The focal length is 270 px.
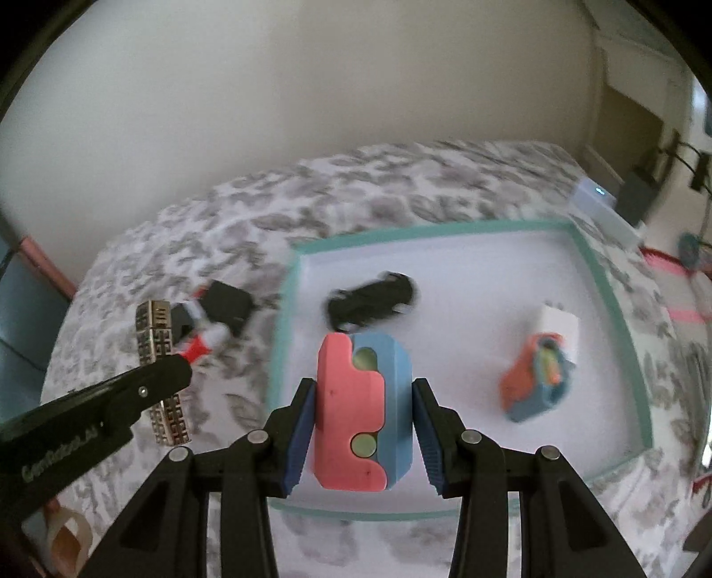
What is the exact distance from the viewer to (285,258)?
0.977 ft

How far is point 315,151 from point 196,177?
28.6cm

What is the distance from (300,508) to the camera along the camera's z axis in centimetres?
16.3

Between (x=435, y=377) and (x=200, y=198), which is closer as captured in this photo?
(x=435, y=377)

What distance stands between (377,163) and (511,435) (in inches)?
15.12

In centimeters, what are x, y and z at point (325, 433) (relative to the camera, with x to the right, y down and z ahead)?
(-1.4, 4.8, 10.1)

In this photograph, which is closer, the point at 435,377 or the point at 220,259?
the point at 435,377

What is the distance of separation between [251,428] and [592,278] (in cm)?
33.9

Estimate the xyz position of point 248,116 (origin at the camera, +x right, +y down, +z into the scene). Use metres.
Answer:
(-0.210, -0.370, 0.383)

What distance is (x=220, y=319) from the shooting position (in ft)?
0.770

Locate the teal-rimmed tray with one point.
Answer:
(623, 338)

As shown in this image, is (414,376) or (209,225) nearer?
(414,376)

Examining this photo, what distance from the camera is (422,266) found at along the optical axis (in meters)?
0.249

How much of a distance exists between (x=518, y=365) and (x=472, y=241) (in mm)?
142

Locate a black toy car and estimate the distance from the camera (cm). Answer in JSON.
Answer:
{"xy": [372, 300], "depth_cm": 21.1}

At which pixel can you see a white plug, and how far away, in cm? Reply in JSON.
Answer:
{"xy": [559, 325], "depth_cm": 16.4}

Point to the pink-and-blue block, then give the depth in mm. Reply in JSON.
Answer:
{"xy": [363, 411], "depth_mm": 103}

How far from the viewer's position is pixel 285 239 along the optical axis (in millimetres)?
315

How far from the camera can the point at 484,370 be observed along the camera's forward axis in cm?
18.9

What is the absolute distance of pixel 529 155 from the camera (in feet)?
1.069

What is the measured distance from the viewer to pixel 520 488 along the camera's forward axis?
0.198 ft
